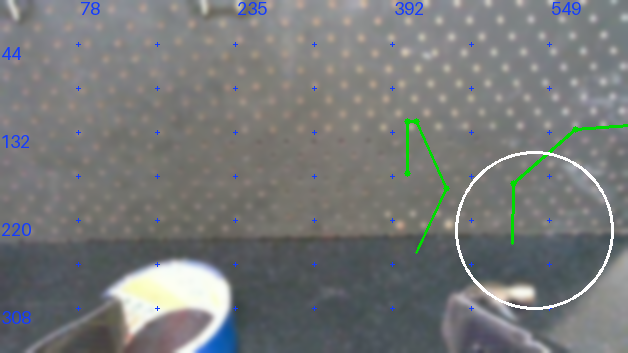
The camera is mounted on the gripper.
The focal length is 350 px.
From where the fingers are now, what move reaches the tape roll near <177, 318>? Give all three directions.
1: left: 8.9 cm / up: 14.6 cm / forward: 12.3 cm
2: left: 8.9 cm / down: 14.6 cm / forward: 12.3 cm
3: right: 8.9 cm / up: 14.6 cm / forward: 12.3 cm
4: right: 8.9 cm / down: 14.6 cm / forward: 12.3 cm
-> 2
